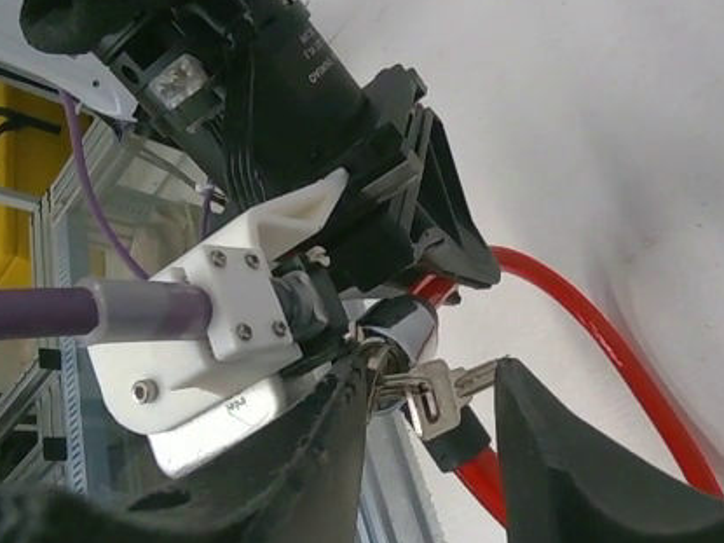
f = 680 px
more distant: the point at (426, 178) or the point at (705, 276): the point at (705, 276)
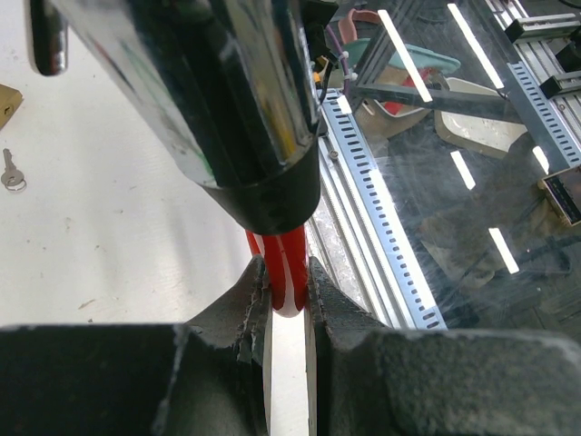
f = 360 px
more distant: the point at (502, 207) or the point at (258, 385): the point at (502, 207)
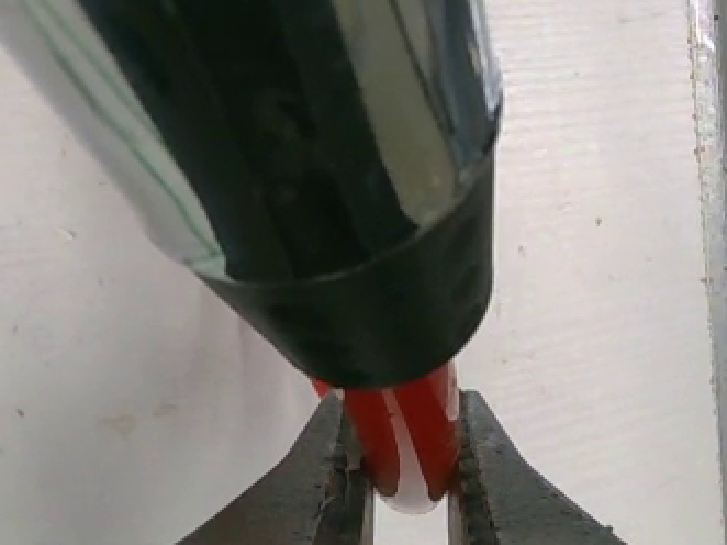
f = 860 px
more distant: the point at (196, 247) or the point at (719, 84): the point at (719, 84)
